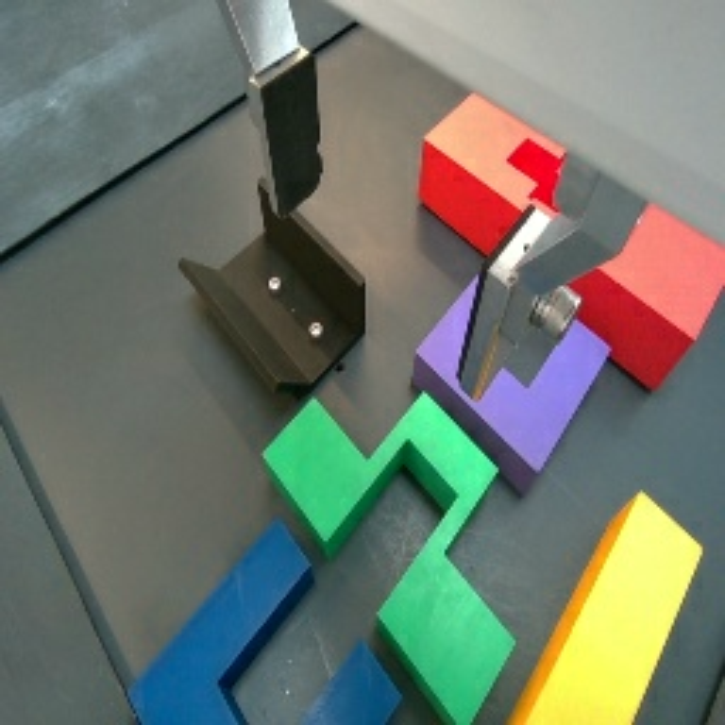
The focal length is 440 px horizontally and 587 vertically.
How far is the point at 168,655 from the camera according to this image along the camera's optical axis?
228mm

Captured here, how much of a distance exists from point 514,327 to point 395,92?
436 millimetres

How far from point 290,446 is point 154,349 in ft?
0.47

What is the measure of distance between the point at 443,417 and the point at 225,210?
0.26 m

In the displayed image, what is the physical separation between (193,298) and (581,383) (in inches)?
11.90

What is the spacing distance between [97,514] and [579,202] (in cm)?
31.2

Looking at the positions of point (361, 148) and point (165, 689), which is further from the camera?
point (361, 148)

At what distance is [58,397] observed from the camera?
0.33m

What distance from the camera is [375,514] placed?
0.957ft

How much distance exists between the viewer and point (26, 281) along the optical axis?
0.38m

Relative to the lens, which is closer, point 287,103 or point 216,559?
point 287,103

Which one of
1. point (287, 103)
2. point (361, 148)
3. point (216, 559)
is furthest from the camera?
point (361, 148)

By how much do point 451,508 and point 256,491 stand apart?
12.9 cm

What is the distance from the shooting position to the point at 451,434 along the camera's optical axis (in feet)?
0.93

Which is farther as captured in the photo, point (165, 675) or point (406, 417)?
point (406, 417)

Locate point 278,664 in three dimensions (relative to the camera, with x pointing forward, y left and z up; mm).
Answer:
(254, 44, -131)

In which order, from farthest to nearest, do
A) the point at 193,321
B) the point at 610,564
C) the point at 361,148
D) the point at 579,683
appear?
1. the point at 361,148
2. the point at 193,321
3. the point at 610,564
4. the point at 579,683

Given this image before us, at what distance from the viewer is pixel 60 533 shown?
0.29 metres

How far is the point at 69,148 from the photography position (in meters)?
0.41

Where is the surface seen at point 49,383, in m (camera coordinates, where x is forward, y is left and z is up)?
(0.335, 0.233, -0.013)

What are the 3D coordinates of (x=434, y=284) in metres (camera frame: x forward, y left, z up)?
(0.376, -0.068, 0.049)

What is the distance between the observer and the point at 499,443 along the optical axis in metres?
0.29

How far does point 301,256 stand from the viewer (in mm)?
357
